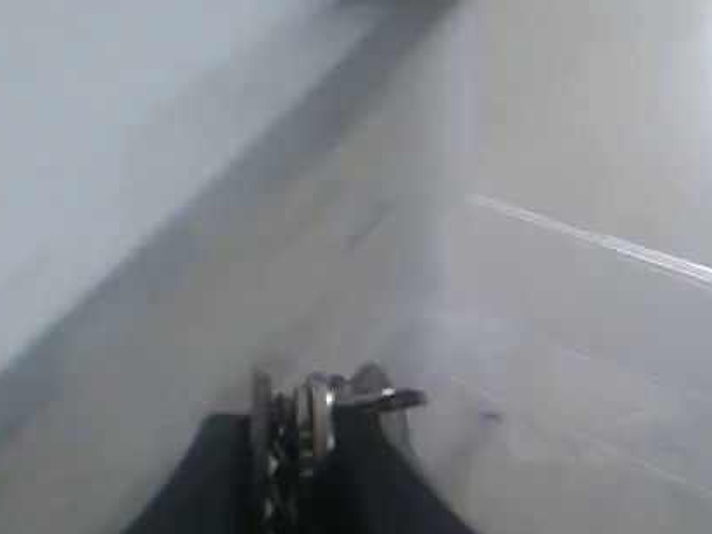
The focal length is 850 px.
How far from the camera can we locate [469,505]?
1.308ft

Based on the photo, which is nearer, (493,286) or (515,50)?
(493,286)

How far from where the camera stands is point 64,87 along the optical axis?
0.822 ft

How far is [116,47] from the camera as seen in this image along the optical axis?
26.3cm

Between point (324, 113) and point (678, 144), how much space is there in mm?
395

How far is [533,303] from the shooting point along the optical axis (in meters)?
0.48

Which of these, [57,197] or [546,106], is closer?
[57,197]

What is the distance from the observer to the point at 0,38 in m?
0.28

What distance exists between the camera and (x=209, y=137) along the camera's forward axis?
217mm

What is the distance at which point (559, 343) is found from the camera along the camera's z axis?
0.46 meters

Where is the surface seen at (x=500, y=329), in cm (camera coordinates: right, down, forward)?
(7.8, 3.4, 47.3)

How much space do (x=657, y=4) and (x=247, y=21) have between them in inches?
20.59

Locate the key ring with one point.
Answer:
(322,405)

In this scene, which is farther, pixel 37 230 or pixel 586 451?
pixel 586 451

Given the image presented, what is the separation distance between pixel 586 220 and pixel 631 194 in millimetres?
36

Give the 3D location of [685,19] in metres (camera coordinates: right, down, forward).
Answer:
(0.246, -0.186, 0.675)

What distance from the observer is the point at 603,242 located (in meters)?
0.52

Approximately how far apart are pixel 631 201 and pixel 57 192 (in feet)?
1.34
